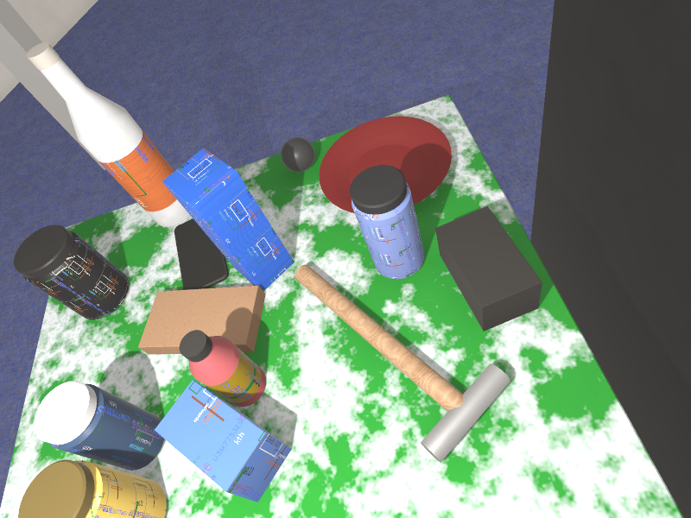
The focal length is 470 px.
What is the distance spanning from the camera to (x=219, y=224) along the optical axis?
1.776ft

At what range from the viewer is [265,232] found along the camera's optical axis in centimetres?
59.9

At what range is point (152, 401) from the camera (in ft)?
1.981

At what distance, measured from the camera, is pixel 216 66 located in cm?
249.2

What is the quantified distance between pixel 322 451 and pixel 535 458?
0.218 metres

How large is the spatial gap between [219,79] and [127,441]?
223.7 cm

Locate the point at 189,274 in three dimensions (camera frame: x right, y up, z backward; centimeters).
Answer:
(-23.1, -2.4, -69.8)

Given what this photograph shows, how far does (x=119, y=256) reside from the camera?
30.37 inches

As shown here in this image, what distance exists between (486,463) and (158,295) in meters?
0.476

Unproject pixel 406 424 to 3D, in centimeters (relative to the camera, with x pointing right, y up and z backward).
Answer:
(6.6, -17.8, -50.7)

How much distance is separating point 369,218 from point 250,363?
0.216 m

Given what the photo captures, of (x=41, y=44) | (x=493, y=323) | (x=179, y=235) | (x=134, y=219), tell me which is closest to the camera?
(x=493, y=323)

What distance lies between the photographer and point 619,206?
699 mm

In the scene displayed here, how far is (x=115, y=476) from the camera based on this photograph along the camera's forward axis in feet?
1.523

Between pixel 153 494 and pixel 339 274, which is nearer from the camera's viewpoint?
pixel 153 494

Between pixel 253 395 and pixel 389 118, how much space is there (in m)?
0.469

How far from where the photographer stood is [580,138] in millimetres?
756

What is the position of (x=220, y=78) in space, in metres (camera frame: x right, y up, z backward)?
(-0.640, 0.928, -2.413)

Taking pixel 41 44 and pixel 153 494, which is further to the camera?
pixel 41 44

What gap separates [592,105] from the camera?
0.687m

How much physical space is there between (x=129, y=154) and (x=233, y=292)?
24.7cm

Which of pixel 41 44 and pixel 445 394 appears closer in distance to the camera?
pixel 445 394

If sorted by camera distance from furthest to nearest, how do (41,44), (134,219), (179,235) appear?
(134,219) → (179,235) → (41,44)
